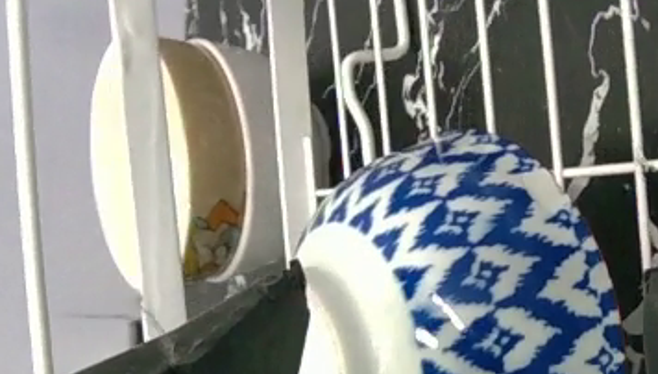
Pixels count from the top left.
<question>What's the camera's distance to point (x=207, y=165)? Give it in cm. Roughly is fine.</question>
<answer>Its depth is about 33 centimetres.</answer>
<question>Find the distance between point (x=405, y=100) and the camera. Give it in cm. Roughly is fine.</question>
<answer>The depth is 33 centimetres.</answer>
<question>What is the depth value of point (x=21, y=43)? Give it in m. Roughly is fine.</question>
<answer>It's 0.26 metres away.</answer>
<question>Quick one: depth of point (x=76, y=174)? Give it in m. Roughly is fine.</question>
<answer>Roughly 0.59 metres.</answer>
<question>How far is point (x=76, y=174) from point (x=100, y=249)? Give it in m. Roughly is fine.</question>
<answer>Around 0.06 metres.</answer>
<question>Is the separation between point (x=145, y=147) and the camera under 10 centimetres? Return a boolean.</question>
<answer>false</answer>
